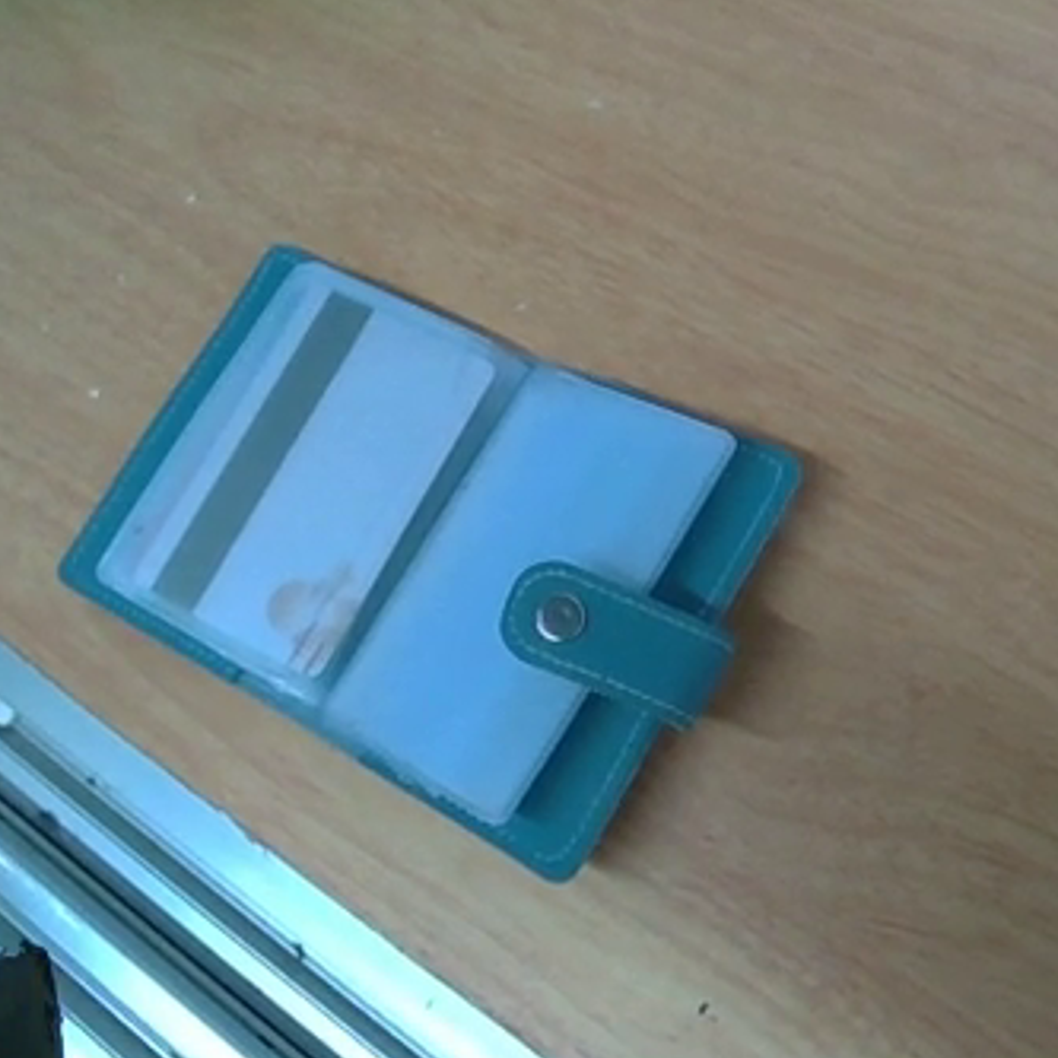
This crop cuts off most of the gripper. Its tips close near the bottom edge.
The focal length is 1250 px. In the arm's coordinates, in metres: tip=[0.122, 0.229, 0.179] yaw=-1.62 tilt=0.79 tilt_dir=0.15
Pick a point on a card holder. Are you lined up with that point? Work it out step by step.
Card holder: at (474, 557)
Where the gripper would land, going straight down: (796, 1003)
Error right in the picture ≈ -0.067 m
Error up in the picture ≈ 0.094 m
Picture right, in the arm's axes = (cos(yaw), sin(yaw)) = (cos(-1.62), sin(-1.62)) = (-0.049, -0.999)
Picture up, in the arm's axes = (-sin(yaw), cos(yaw)) = (0.999, -0.049)
Move = error right · picture right + error up · picture up = -0.067 · (-0.049, -0.999) + 0.094 · (0.999, -0.049) = (0.097, 0.062) m
Goal = tip + move = (0.122, 0.229) + (0.097, 0.062) = (0.219, 0.291) m
Length of the move = √(0.097² + 0.062²) = 0.115 m
Lined up (within 0.02 m)? 0.115 ≥ 0.02, so no
